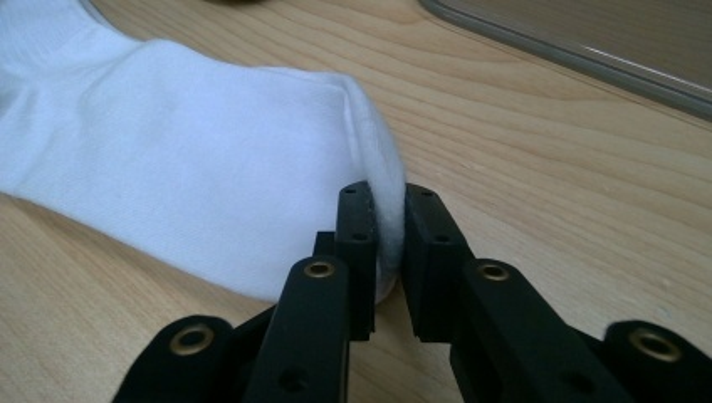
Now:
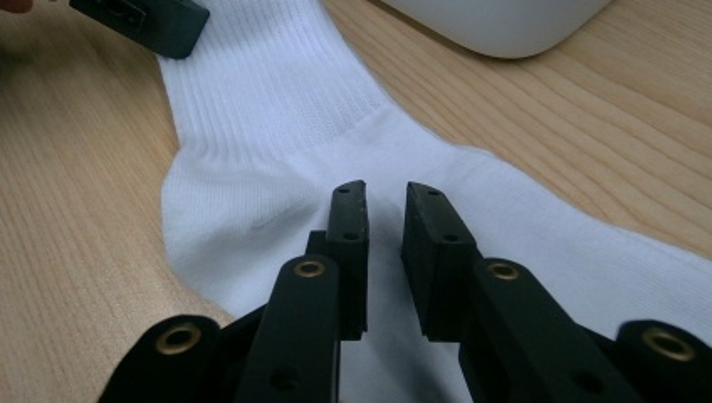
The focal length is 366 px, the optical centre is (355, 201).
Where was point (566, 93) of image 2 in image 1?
[295, 17]
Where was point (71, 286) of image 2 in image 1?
out of view
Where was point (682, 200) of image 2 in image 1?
[367, 71]
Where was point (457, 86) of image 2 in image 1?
[210, 27]
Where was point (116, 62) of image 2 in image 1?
out of view
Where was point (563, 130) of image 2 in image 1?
[288, 42]
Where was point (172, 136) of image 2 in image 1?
out of view
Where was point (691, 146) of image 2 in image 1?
[378, 36]
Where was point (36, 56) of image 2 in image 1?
out of view
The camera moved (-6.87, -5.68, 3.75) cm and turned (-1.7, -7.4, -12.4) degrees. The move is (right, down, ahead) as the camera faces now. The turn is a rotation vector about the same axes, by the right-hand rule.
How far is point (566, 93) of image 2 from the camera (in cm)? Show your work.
Match in image 1: (295, 17)
Lens distortion: small
With the camera's turn undone = (295, 17) rotated by (1.7, 7.4, 12.4) degrees = (384, 1)
Disparity in x = 384 - 566 = -182 px
Pixels from centre = 384 - 355 = 29 px
Depth = (focal length * move right - pixels from centre * move ahead) / disparity = (366 * (-6.87) - 29 * 3.75) / (-182) = (-2514.42 - 108.75) / (-182) = -2623.17 / (-182) = 14.4 cm
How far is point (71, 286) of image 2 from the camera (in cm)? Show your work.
Match in image 1: out of view, so can't triangulate
Depth: about 11.3 cm
